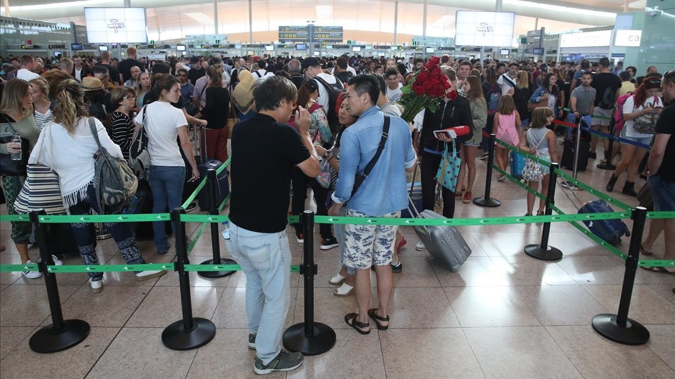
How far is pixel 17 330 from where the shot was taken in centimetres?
351

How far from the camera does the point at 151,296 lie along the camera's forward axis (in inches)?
159

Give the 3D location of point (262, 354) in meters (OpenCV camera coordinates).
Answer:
(-0.47, 1.03, 2.92)

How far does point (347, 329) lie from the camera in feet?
11.6

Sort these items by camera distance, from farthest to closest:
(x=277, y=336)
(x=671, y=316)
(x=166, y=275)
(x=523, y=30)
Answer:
(x=523, y=30)
(x=166, y=275)
(x=671, y=316)
(x=277, y=336)

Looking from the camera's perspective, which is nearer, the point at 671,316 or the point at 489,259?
the point at 671,316

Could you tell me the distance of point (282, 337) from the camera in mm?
3365

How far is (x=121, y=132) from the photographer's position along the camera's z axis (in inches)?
181

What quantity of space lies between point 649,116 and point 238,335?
20.9 feet

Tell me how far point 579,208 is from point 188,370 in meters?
5.21

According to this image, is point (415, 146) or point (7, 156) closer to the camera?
point (7, 156)

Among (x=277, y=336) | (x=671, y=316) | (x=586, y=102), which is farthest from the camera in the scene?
(x=586, y=102)

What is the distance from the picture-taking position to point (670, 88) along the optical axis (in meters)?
4.11

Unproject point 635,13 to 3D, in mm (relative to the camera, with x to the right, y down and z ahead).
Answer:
(12116, -7137, 19016)

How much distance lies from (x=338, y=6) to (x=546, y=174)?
2156 inches

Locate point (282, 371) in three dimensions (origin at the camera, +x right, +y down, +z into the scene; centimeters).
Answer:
(-35, 118, 302)

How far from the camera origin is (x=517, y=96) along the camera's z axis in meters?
9.06

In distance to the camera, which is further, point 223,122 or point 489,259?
point 223,122

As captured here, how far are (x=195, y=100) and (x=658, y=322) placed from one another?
7379mm

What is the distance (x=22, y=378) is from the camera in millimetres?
2975

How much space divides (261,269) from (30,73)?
7143mm

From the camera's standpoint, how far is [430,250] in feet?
14.6

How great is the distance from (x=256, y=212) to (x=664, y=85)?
3851 millimetres
